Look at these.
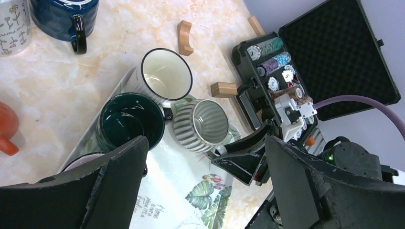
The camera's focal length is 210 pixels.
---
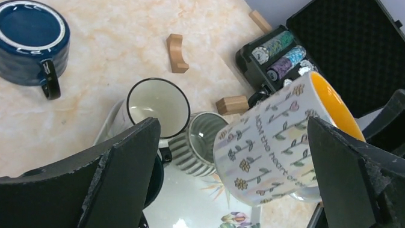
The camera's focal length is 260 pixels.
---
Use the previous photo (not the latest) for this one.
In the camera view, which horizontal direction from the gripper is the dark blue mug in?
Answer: left
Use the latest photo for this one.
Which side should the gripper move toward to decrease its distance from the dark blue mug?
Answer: left
